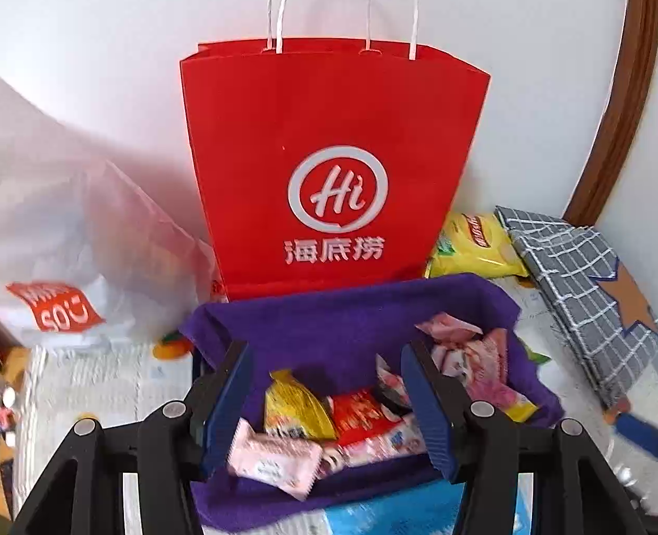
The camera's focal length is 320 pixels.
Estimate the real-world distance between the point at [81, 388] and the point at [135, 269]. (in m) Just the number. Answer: 0.171
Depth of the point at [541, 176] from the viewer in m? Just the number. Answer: 0.475
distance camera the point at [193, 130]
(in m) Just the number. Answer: 0.194
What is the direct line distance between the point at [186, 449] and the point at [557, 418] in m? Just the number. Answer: 0.377
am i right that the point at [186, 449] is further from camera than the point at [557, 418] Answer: no
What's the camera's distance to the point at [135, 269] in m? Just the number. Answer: 0.241
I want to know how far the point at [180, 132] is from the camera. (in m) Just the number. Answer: 0.300
